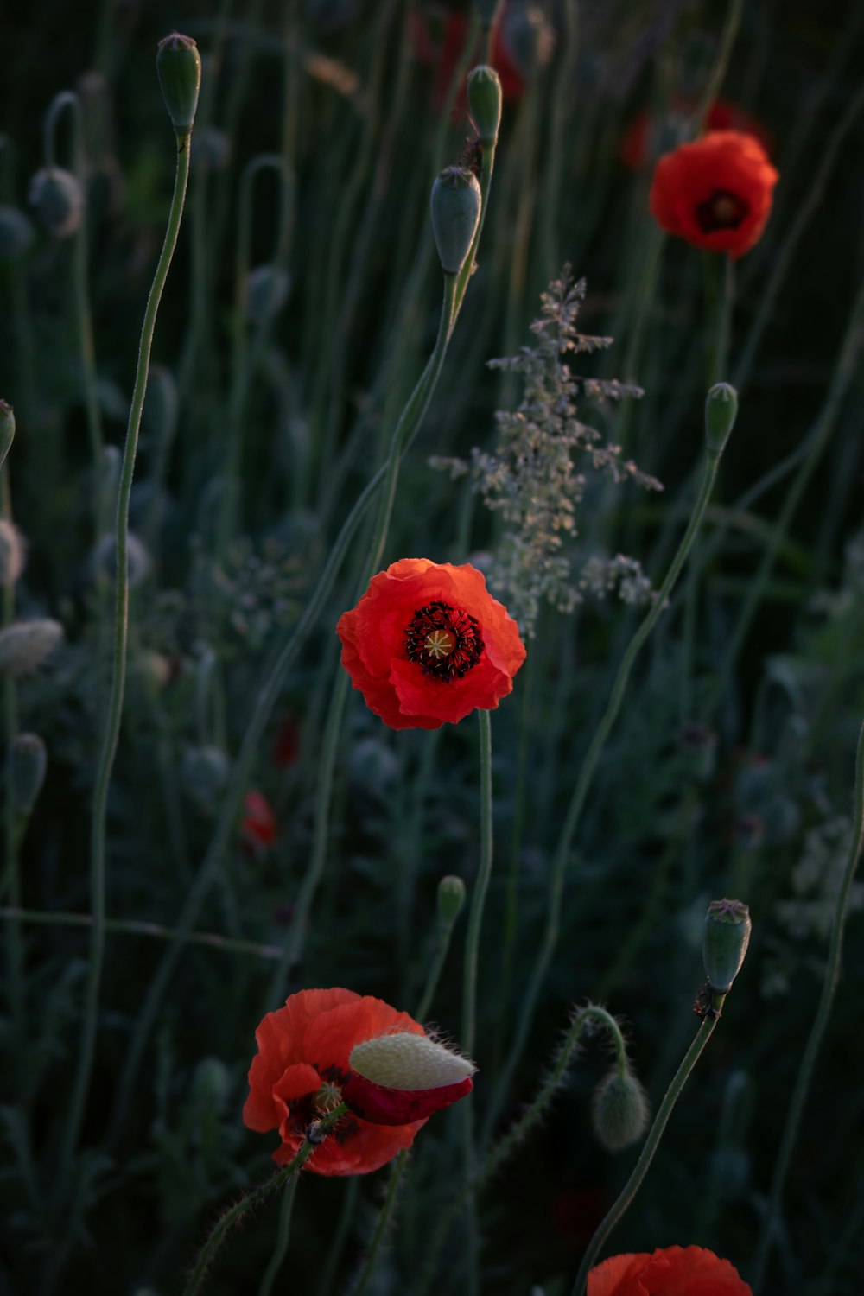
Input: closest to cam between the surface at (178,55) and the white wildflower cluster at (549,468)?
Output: surface at (178,55)
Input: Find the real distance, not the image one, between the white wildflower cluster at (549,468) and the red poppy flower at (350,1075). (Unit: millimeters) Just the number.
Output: 176
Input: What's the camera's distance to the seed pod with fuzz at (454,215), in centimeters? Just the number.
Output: 48.9
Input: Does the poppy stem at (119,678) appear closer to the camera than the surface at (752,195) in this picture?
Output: Yes.
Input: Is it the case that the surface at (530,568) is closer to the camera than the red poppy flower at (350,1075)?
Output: No.
